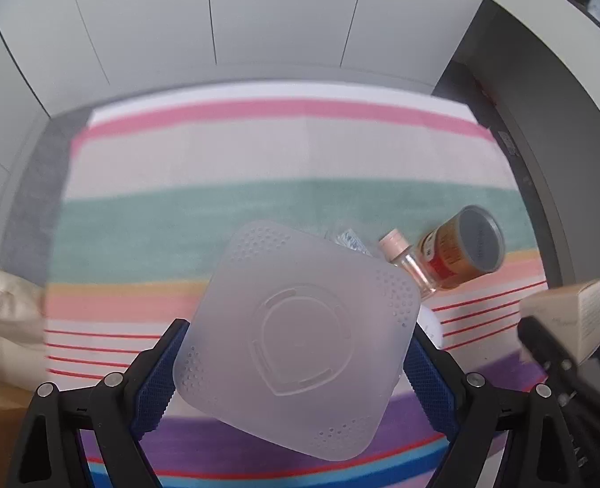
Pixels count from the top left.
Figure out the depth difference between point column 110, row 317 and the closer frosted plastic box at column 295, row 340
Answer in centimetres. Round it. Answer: 9
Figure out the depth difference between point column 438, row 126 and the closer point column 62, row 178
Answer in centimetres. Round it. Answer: 8
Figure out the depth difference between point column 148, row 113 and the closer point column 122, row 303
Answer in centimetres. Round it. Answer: 7
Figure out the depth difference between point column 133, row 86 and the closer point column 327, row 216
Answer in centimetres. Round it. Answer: 60
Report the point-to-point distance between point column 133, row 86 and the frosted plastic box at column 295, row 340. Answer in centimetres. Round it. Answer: 122
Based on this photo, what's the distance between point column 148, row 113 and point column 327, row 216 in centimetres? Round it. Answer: 24
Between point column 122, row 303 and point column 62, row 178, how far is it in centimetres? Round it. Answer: 18
